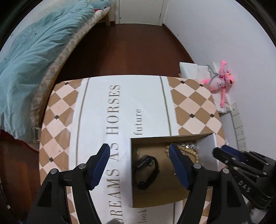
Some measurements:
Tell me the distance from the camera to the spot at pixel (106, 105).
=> About 26.3 cm
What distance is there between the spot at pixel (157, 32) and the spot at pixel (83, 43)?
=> About 122.2 cm
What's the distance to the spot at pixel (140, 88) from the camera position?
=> About 29.3 cm
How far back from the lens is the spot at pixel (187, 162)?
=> About 8.1 cm
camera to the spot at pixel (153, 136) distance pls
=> About 24.3 cm
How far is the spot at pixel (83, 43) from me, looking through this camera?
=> About 109.9 cm
